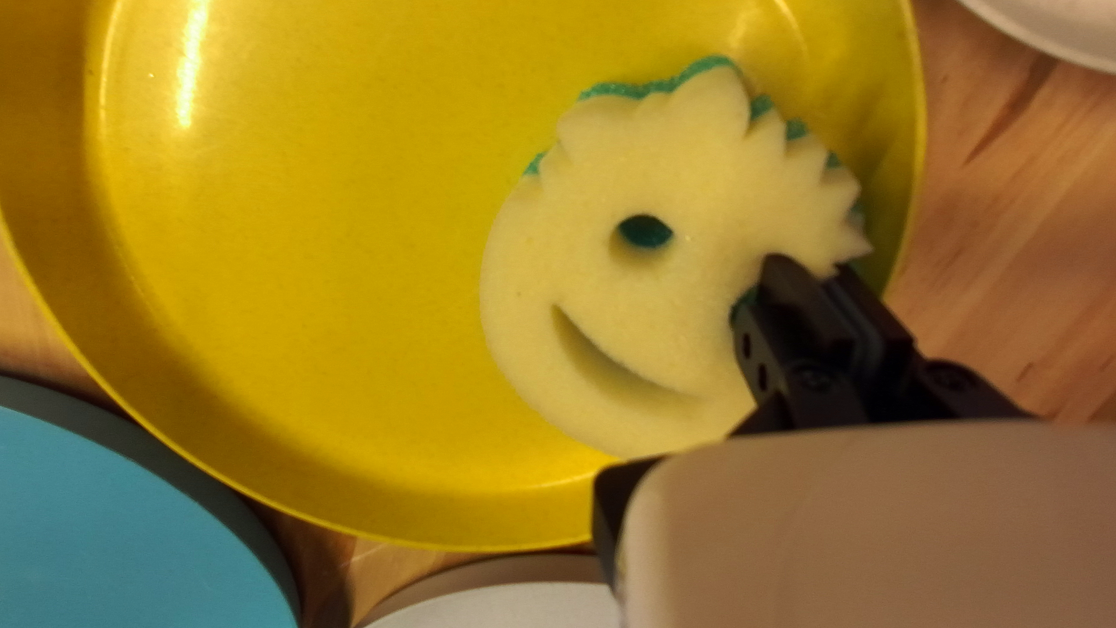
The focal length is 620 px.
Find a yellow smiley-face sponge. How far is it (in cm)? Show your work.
Pixel: (636, 288)
Edge pixels: (545, 418), (773, 104)
Apparent span = sqrt((773 - 545)^2 + (418 - 104)^2) = 388 px
Real span: about 9.6 cm
Distance from the camera = focal length * real span / apparent span = 620 * 9.6 / 388 = 15.3 cm
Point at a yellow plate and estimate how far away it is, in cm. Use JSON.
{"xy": [261, 261], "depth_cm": 19.8}
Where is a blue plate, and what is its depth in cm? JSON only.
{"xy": [103, 524], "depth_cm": 26.1}
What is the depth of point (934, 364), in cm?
11.5
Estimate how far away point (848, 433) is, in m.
0.08
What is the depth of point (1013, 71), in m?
0.17
